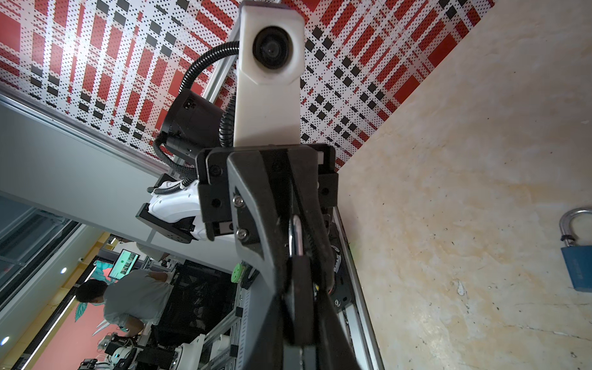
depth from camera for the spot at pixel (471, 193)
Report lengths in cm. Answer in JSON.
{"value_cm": 33.7}
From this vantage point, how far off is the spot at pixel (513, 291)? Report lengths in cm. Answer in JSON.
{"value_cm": 25.6}
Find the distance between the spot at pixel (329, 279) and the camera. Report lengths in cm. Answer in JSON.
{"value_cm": 8.7}
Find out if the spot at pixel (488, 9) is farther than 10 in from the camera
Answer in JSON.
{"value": true}
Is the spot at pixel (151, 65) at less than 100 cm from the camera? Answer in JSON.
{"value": true}
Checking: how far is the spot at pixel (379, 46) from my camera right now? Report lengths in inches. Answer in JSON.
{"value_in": 21.5}
